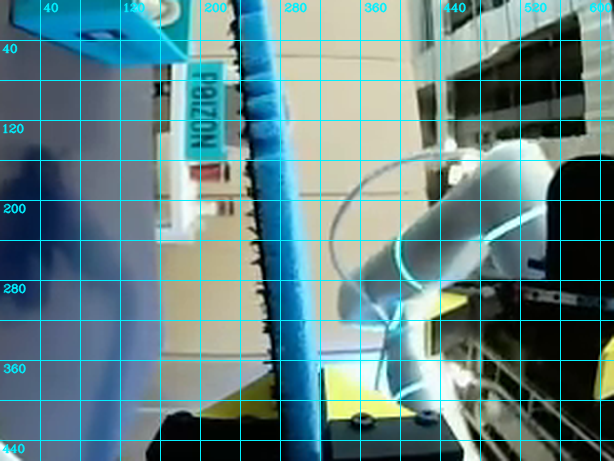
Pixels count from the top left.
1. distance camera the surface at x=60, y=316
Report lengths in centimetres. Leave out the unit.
53.8
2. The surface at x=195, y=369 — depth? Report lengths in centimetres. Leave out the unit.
228.8
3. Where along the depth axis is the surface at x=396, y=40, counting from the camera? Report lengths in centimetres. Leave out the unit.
247.6
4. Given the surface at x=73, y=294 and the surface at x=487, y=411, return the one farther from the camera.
surface at x=487, y=411
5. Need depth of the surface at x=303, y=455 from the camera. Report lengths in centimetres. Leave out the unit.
7.0
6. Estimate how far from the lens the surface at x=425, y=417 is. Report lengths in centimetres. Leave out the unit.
7.4
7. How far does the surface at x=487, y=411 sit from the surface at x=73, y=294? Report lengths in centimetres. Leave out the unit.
724.1
